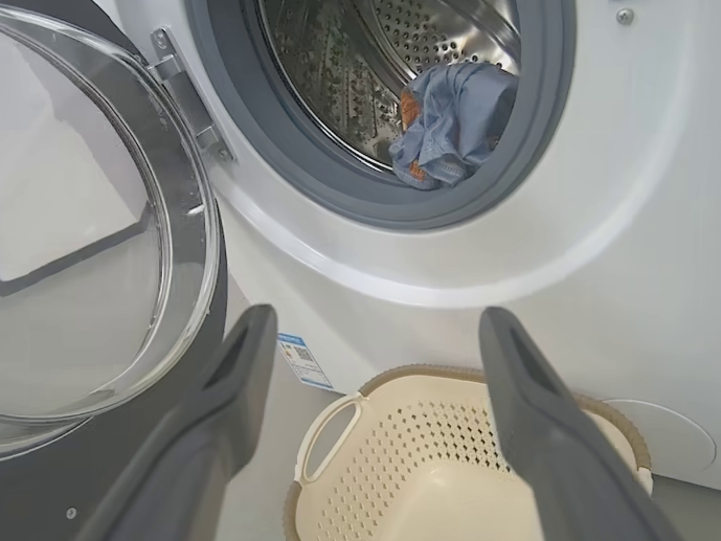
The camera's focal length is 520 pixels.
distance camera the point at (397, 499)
Approximately 598 mm

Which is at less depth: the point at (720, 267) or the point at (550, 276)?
The point at (720, 267)

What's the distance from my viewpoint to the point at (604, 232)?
Approximately 368 mm

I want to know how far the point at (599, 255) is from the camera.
Approximately 374 mm

